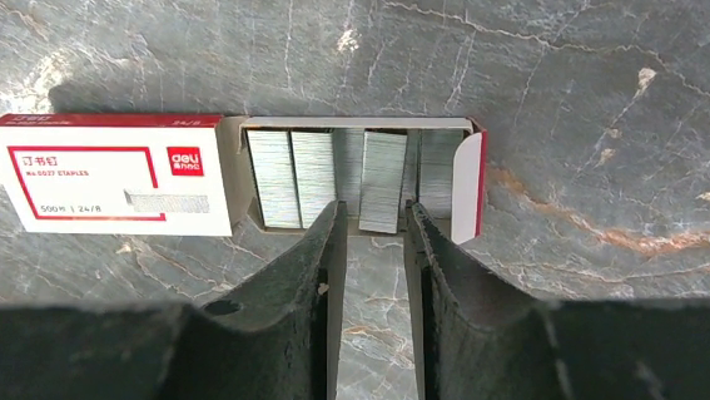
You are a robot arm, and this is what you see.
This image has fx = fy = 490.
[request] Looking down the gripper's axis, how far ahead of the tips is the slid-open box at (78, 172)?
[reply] 1.1 centimeters
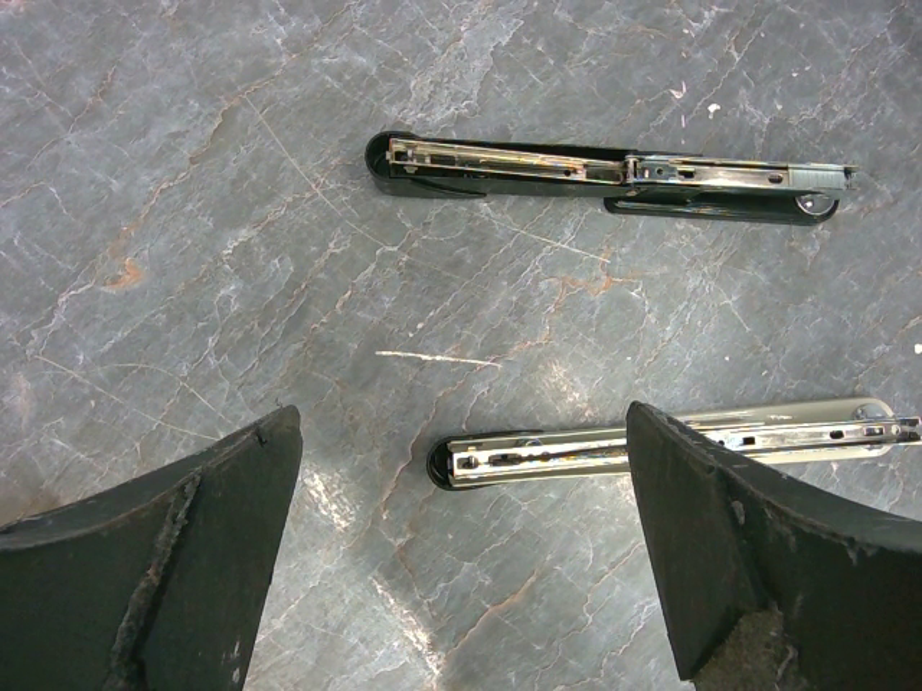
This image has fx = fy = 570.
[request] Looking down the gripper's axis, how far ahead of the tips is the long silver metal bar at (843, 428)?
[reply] 8.7 centimeters
